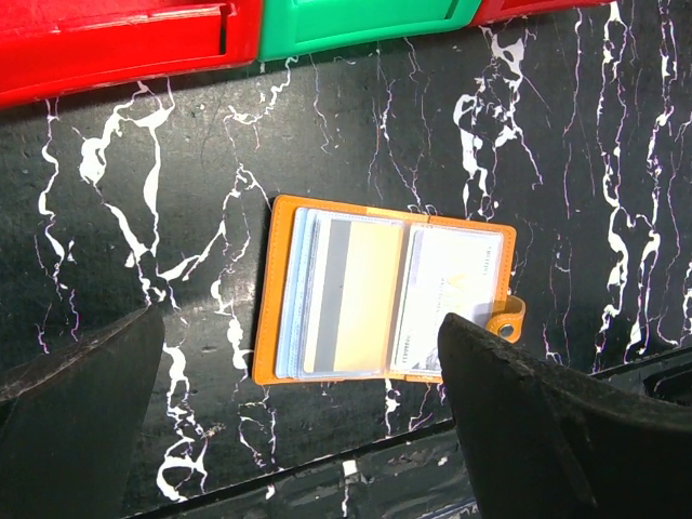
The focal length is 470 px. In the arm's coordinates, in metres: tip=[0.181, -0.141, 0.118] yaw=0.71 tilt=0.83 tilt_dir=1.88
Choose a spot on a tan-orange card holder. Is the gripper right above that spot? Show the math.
Tan-orange card holder: pixel (508, 308)
Going straight down, the gripper lands at: (219, 273)
Error right in the image ~ 0.178 m
Error up in the image ~ -0.029 m
Image right, in the arm's axes = (cos(yaw), sin(yaw)) = (cos(0.71), sin(0.71)) = (0.758, 0.652)
Image up, in the arm's axes = (-sin(yaw), cos(yaw)) = (-0.652, 0.758)
Move = error right * image right + error up * image up = 0.178 * (0.758, 0.652) + (-0.029) * (-0.652, 0.758) = (0.154, 0.094) m
New position = tip + move = (0.181, -0.141) + (0.154, 0.094) = (0.335, -0.047) m
Distance to move = sqrt(0.154**2 + 0.094**2) = 0.180 m
Lined up (within 0.02 m)? 0.180 >= 0.02, so no
